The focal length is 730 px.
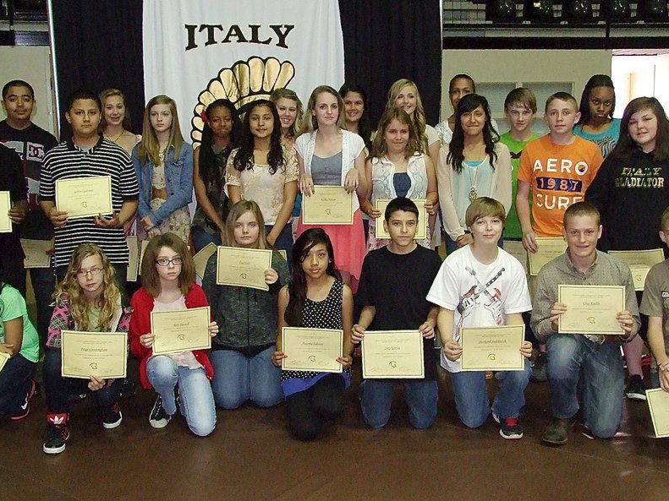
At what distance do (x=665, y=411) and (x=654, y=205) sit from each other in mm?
1110

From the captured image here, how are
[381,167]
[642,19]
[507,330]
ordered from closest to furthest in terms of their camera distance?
[507,330] < [381,167] < [642,19]

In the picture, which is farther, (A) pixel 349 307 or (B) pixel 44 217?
(B) pixel 44 217

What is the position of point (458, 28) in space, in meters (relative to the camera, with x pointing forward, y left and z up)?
(9.70, -1.65, 2.95)

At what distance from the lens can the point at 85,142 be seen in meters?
4.12

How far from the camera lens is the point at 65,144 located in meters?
4.14

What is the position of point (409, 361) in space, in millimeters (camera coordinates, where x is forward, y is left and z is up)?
(3426, -353, -519)

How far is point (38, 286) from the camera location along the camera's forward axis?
175 inches

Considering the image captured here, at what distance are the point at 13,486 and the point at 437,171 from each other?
8.76 feet

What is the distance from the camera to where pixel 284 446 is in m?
3.34

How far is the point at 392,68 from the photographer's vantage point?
5518 mm

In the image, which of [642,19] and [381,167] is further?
[642,19]

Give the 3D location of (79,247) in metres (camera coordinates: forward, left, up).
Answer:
(3.57, 1.24, 0.01)

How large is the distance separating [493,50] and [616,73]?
3.65 meters

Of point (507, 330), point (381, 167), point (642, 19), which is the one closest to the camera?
point (507, 330)

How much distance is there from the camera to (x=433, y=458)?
3.19 metres

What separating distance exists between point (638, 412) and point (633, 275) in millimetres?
694

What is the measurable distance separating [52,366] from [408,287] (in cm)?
174

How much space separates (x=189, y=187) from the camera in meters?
4.36

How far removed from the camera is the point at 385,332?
11.3 feet

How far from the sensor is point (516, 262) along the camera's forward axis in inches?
140

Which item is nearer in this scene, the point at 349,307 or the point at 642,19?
the point at 349,307

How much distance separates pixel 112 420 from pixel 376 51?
3.31 meters
